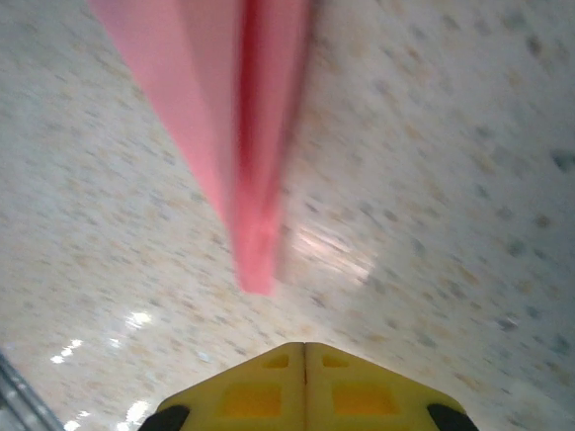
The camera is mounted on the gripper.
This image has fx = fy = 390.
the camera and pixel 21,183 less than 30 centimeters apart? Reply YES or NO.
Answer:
YES.
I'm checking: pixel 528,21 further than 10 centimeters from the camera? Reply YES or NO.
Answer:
NO.
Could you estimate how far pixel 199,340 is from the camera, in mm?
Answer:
Approximately 141 millimeters.
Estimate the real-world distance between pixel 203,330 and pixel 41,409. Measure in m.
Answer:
Approximately 0.195 meters.
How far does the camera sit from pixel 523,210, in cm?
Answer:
Approximately 7.3 centimeters.
